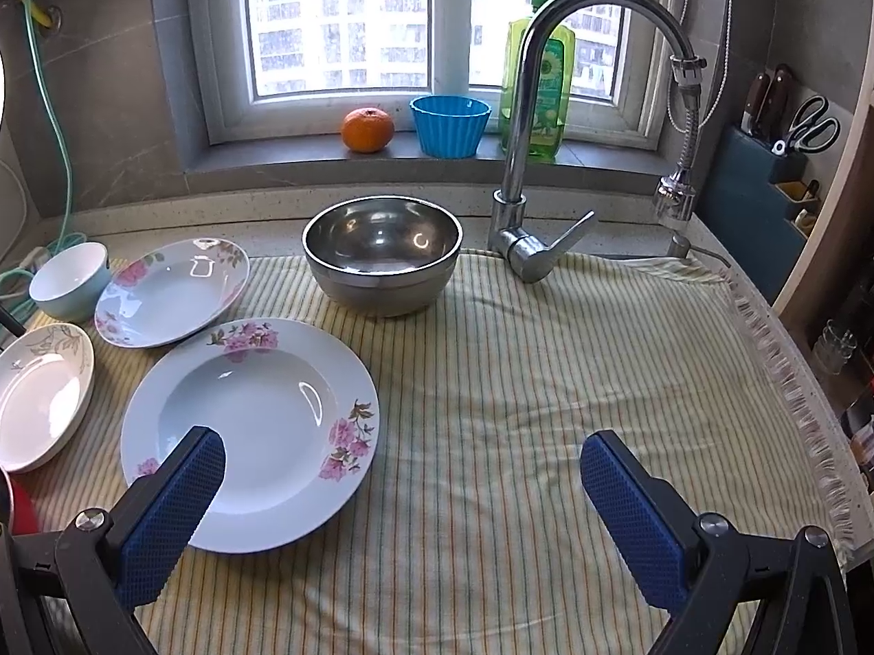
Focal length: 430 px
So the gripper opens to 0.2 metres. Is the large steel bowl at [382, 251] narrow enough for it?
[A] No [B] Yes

[B]

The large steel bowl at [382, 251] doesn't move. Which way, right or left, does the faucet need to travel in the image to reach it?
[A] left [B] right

[A]

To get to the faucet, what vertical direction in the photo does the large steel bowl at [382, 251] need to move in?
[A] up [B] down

[A]

